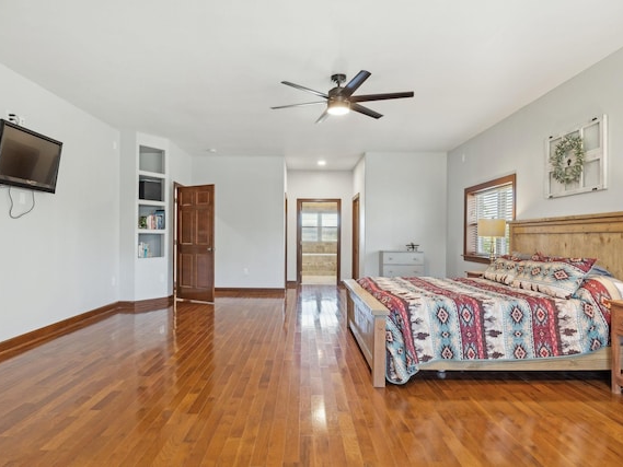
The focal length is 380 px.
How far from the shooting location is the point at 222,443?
2.05 m

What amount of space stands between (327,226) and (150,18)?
8177mm

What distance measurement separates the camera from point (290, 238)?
851 centimetres

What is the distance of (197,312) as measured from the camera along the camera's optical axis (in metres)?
5.58

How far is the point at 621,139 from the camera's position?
127 inches

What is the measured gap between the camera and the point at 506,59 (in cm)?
336

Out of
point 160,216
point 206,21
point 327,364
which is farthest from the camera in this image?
point 160,216

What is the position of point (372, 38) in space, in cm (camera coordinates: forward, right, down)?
(296, 47, -151)

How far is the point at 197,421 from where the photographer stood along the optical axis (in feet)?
7.45

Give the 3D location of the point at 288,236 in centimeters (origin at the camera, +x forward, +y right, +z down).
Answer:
(844, -52, 7)

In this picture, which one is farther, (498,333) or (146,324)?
(146,324)

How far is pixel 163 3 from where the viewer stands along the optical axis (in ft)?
8.25

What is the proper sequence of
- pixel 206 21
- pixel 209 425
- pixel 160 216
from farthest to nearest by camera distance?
pixel 160 216
pixel 206 21
pixel 209 425

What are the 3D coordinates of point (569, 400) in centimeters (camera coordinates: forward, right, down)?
(266, 178, 116)

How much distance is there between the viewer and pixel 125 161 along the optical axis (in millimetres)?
5596

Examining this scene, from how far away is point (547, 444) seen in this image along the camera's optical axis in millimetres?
2089

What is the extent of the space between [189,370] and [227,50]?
2681mm

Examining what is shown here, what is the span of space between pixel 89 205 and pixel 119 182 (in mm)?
792

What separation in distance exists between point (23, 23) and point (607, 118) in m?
4.78

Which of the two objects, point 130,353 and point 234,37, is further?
point 130,353

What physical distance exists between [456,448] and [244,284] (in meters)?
5.65

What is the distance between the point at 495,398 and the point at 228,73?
350 cm

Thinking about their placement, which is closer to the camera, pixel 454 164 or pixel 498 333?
pixel 498 333
